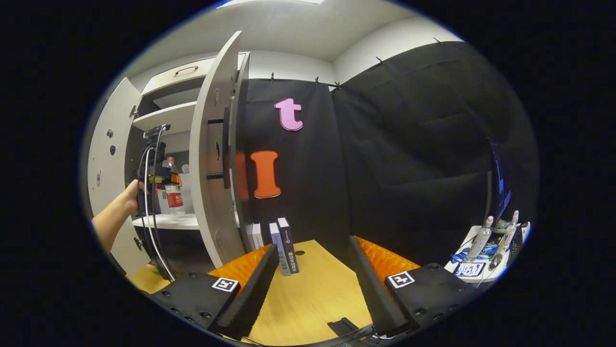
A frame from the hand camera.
I want to know how far the light wooden bench at (313, 289) is from the spot at pixel (256, 213). Give it in inches.
Answer:
23.0
Under 50 inches from the camera, the spot at pixel (272, 118)?
Answer:
yep
What's the spatial distance between the spot at pixel (272, 118) and the spot at pixel (184, 147), in inches?
Answer:
23.5
In this picture, how far from the camera is the spot at pixel (248, 233), in inches?
Answer:
18.7
What's the distance between the spot at pixel (420, 98) and the spot at pixel (382, 195), in inches?
Answer:
28.2
